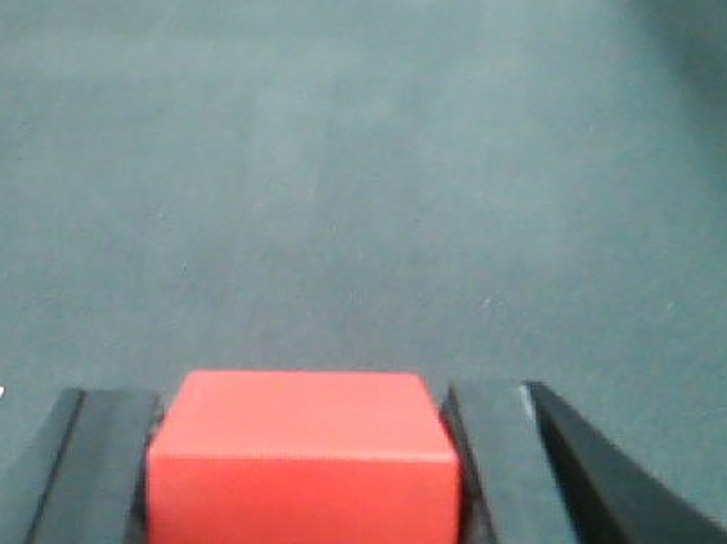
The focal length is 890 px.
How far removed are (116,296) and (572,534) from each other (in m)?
0.405

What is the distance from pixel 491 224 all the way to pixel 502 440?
429 millimetres

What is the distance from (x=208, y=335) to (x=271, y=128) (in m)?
0.191

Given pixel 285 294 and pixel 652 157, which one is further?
pixel 652 157

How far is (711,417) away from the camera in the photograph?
1.401ft

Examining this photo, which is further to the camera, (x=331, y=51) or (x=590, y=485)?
(x=331, y=51)

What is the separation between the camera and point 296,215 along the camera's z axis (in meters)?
0.524

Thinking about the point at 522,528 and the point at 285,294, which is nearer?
the point at 522,528

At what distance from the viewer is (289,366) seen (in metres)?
0.437

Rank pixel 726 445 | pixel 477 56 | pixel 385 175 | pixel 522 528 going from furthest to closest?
pixel 477 56 → pixel 385 175 → pixel 726 445 → pixel 522 528

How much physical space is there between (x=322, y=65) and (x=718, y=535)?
0.598 m

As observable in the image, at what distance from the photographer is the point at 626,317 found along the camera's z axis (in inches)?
18.60

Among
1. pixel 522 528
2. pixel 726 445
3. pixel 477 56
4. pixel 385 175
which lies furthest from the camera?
pixel 477 56

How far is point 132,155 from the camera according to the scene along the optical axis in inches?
22.09

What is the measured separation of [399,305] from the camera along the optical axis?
1.550ft

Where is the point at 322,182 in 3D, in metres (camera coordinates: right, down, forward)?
(-0.025, -0.055, 0.548)

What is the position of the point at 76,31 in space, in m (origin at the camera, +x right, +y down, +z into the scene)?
(-0.226, -0.190, 0.679)

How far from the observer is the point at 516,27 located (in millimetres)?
704

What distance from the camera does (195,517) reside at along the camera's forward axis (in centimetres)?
9.6

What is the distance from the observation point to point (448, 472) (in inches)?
3.87

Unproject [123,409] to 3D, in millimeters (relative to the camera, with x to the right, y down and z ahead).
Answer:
(-28, 16, 103)

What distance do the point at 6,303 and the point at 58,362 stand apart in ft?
0.181
